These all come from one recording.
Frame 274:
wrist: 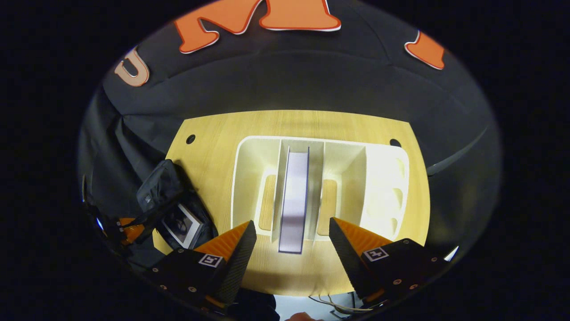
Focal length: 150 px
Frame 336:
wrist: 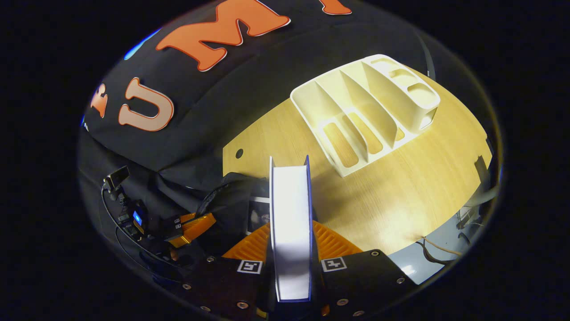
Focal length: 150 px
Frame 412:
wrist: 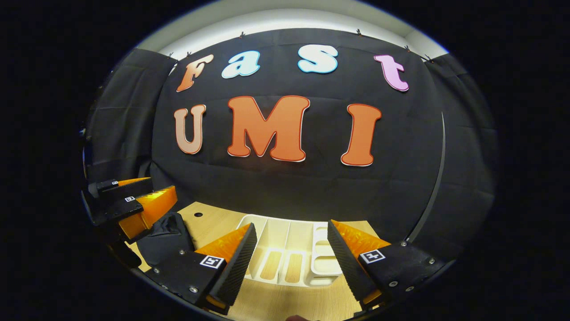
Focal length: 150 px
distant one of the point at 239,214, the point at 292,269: The point at 239,214.
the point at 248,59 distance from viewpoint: 50 cm.
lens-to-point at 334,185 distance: 60 cm.
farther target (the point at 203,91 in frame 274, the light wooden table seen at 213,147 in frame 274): The light wooden table seen at 213,147 in frame 274.
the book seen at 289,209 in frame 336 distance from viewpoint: 11 cm.
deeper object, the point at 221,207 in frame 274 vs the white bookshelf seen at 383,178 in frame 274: The point at 221,207 in frame 274.
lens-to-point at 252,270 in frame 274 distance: 31 cm.
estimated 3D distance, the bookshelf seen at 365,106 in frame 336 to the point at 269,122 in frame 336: 43 cm.
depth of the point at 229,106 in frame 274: 49 cm.
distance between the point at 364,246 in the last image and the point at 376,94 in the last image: 64 cm.
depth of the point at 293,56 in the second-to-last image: 38 cm.
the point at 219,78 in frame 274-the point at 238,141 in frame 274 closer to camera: The point at 219,78 in frame 274.
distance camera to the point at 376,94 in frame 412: 45 cm.
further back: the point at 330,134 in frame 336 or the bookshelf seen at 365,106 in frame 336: The point at 330,134 in frame 336.
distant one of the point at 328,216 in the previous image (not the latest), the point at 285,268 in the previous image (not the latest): The point at 328,216 in the previous image (not the latest).
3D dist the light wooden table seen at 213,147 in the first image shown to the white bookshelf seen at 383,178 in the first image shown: 54 cm.
